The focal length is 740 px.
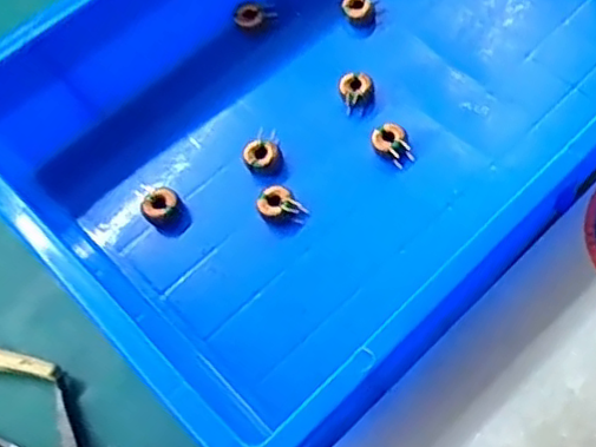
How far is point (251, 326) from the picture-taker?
17.12 inches

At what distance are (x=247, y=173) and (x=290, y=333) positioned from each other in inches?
4.22

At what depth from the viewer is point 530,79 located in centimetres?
47.0

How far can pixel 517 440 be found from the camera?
33.8 cm

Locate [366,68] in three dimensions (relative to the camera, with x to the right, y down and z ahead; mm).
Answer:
(48, -103, 503)

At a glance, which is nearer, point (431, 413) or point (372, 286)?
point (431, 413)

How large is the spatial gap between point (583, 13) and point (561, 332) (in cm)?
24.7

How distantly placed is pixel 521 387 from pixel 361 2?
0.957ft

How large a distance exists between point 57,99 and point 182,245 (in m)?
0.117

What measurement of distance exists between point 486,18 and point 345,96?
0.116 m

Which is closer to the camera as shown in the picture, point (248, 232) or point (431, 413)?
point (431, 413)

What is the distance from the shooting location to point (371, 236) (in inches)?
17.47

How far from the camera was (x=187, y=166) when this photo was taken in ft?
1.587

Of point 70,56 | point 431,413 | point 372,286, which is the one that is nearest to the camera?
point 431,413

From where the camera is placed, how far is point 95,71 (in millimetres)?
499

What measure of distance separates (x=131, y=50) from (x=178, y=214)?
113 mm

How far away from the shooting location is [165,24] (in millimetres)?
506

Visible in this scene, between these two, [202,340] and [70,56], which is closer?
[202,340]

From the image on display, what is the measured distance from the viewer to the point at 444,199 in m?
0.446

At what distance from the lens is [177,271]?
0.463 m

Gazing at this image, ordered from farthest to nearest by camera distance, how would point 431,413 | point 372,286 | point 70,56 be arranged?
1. point 70,56
2. point 372,286
3. point 431,413

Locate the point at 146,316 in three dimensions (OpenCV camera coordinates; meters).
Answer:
(-0.081, 0.054, 0.453)

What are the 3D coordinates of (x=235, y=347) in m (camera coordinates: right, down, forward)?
(-0.032, 0.069, 0.431)
